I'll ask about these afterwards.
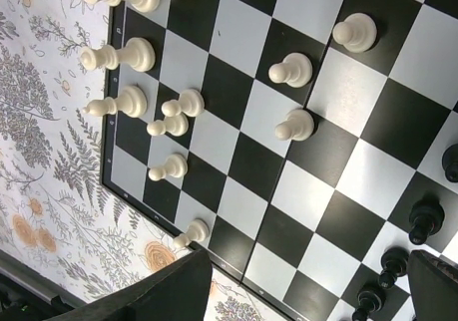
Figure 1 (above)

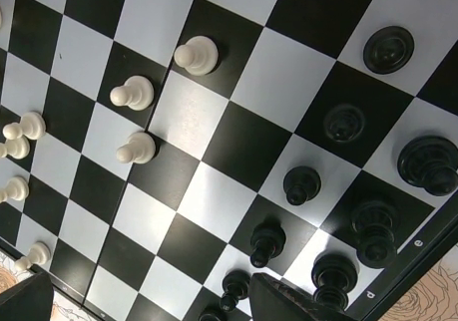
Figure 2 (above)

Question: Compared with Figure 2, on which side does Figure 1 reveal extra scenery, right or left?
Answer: left

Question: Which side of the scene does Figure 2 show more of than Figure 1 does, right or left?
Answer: right

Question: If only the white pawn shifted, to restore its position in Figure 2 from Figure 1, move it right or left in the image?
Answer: left

